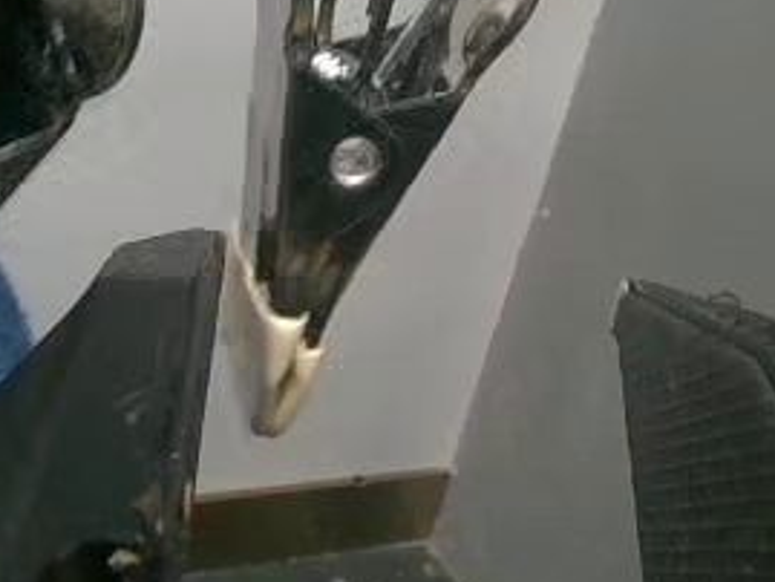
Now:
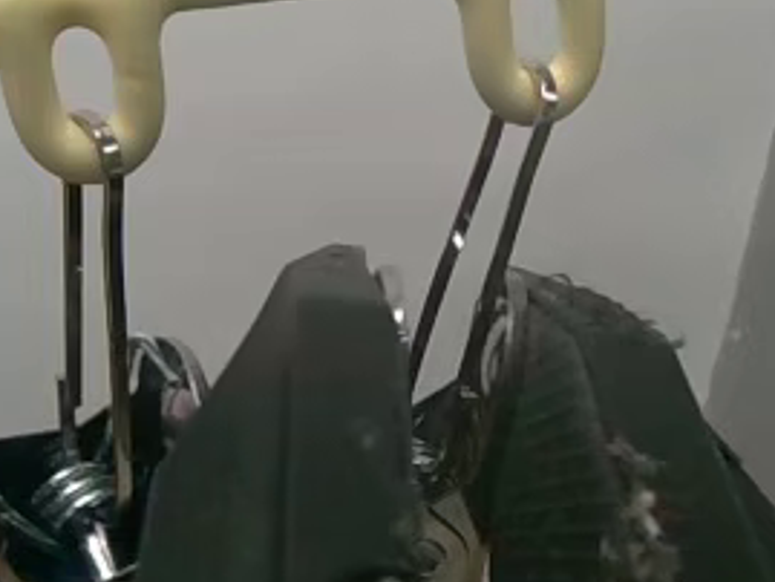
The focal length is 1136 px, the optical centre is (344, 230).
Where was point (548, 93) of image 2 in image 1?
moved
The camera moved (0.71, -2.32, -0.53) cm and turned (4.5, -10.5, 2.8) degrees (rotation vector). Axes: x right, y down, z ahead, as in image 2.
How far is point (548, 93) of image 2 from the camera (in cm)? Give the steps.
Same point in image 1: it moved, so can't triangulate
Depth by eye ≈ 13.9 cm
